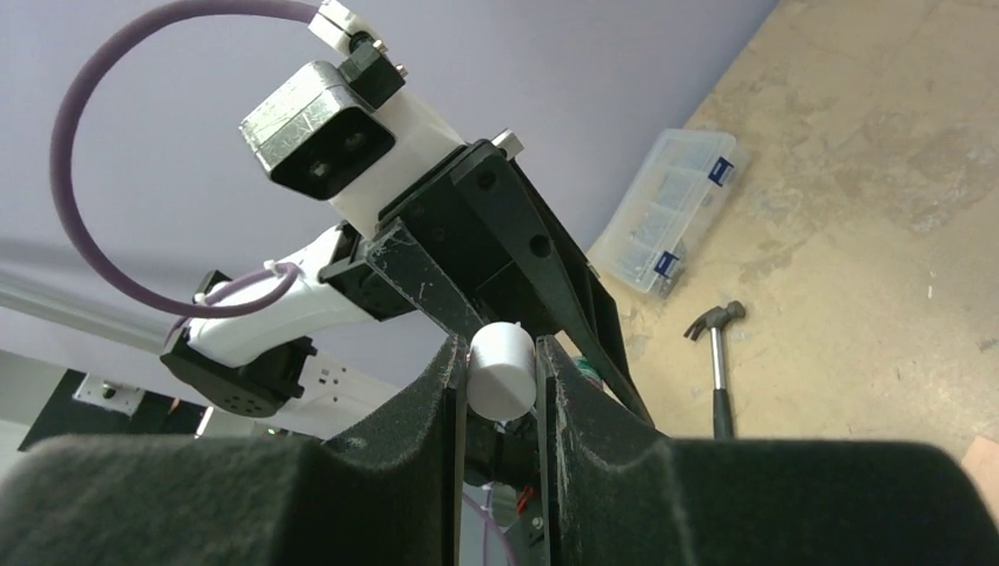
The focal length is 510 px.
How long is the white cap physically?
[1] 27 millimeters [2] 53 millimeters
1
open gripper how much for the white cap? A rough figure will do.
17 millimeters
